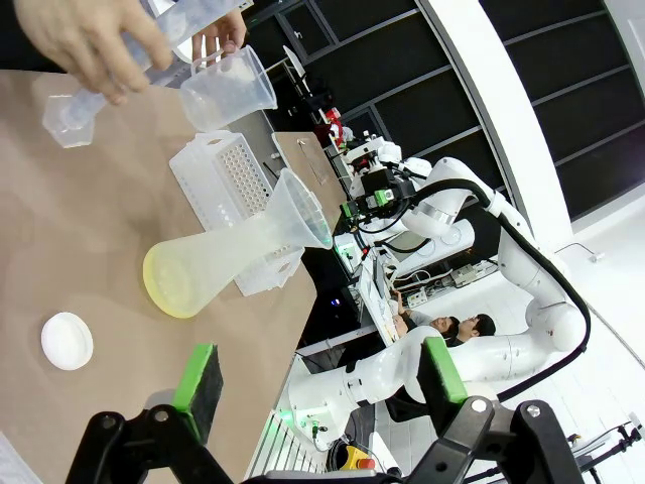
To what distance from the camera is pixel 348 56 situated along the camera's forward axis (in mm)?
4042

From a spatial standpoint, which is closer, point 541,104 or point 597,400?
point 597,400

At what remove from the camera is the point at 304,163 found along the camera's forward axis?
2.009 meters

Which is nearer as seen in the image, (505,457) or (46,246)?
(505,457)

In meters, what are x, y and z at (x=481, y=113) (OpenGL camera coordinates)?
(1.956, 1.660, -3.951)

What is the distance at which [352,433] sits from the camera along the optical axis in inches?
39.79

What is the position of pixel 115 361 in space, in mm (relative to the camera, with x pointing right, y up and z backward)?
(-209, -114, -319)

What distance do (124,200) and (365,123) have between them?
13.919ft

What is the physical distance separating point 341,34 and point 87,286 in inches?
179.01

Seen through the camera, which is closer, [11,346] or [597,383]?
[11,346]

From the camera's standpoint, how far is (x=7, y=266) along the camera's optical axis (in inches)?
9.36

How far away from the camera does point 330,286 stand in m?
1.946

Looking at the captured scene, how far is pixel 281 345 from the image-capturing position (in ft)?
2.180

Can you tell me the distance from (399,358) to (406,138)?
3.958 meters

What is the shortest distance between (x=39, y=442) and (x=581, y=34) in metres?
5.462

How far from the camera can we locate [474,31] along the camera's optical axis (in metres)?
3.471

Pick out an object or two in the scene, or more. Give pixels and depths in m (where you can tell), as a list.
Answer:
- disc (66,340): 0.266 m
- flask (233,252): 0.396 m
- funnel (302,208)
- solution (177,286): 0.415 m

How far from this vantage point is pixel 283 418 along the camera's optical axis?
0.780 m
